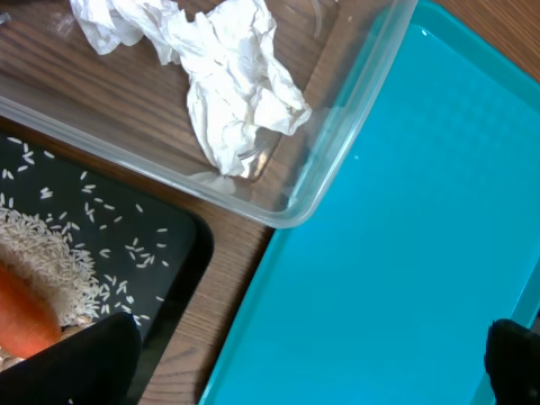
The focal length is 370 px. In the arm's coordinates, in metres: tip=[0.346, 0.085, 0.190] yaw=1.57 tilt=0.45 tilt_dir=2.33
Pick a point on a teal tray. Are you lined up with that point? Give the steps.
Teal tray: at (423, 254)
Where the gripper would land: (227, 209)
Offset right in the image ~ 0.179 m
Offset up in the image ~ -0.052 m
Image right, in the arm's axes = (cos(yaw), sin(yaw)) = (cos(1.57), sin(1.57)) = (0.001, 1.000)
Image up, in the arm's axes = (-sin(yaw), cos(yaw)) = (-1.000, 0.001)
Move = offset right * image right + offset up * image up = 0.179 * (0.001, 1.000) + (-0.052) * (-1.000, 0.001) = (0.052, 0.179) m
New position = tip + move = (0.346, 0.085) + (0.052, 0.179) = (0.398, 0.264) m
Distance to move = sqrt(0.052**2 + 0.179**2) = 0.186 m
Lined up (within 0.02 m)? 0.186 >= 0.02, so no
